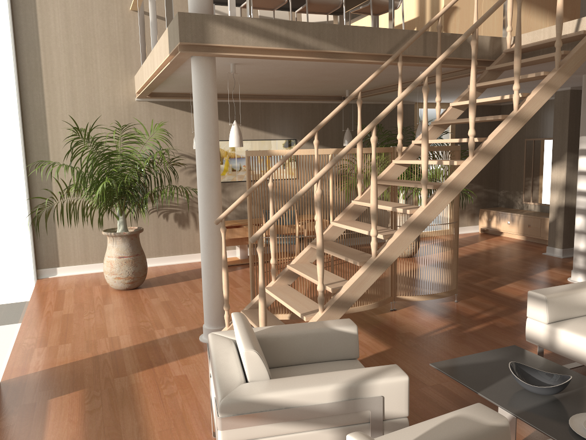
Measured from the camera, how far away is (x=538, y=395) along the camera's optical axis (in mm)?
2732

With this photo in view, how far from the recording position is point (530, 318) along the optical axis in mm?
3724

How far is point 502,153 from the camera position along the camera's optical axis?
964 centimetres

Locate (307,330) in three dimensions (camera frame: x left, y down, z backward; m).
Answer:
(-0.09, 0.65, -3.02)

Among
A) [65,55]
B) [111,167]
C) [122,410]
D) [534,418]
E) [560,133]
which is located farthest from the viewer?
[560,133]

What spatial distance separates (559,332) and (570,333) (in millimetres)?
80

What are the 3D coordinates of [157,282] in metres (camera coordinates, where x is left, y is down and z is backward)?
(1.74, 0.80, -6.52)

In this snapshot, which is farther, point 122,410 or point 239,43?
point 239,43

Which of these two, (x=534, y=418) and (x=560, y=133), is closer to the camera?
(x=534, y=418)

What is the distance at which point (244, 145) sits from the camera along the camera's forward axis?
25.5 ft

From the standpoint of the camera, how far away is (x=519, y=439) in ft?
9.35

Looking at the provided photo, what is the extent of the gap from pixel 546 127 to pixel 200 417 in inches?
312

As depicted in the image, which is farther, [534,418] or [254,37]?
[254,37]

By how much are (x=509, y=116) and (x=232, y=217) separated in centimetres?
476

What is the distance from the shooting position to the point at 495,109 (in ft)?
31.3

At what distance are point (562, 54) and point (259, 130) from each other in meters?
4.61

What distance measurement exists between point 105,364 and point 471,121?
11.1 feet

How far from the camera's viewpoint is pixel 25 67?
6.54 meters

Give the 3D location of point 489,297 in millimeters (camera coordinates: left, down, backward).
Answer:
(-2135, 838, -5527)

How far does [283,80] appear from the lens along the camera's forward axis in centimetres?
619

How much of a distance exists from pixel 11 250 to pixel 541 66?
550 centimetres

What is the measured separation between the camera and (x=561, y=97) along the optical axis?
7.16m

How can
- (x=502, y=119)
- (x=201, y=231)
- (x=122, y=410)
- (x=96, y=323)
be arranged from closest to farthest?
(x=122, y=410) < (x=502, y=119) < (x=201, y=231) < (x=96, y=323)
